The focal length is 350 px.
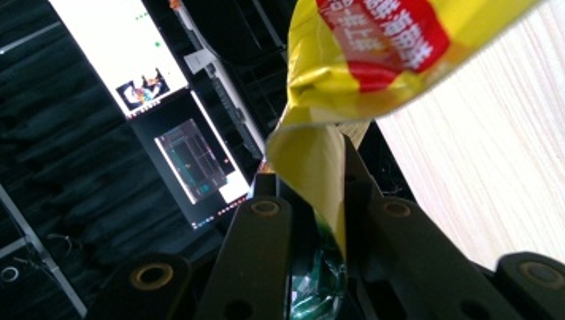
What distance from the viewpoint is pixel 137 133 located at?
1.75 meters

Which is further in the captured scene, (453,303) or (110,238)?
(110,238)

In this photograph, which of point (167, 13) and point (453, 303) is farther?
point (167, 13)

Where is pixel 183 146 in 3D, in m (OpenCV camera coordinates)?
(-0.509, -0.070, 1.778)

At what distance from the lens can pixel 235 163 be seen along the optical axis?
70.93 inches

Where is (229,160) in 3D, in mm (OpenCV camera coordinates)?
(-275, 4, 1797)

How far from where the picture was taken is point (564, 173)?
0.29 metres

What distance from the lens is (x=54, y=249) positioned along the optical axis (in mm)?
2156

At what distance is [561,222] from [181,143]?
1.65 m

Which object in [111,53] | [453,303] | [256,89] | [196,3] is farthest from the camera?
[256,89]

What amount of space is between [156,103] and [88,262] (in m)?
1.21

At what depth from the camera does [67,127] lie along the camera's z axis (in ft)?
6.96

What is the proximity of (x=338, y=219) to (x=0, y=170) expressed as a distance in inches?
105.14

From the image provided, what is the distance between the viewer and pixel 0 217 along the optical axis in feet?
6.92

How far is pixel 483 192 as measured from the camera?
16.33 inches

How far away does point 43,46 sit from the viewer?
2075 millimetres

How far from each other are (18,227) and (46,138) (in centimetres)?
57.1

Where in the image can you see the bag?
(394, 38)
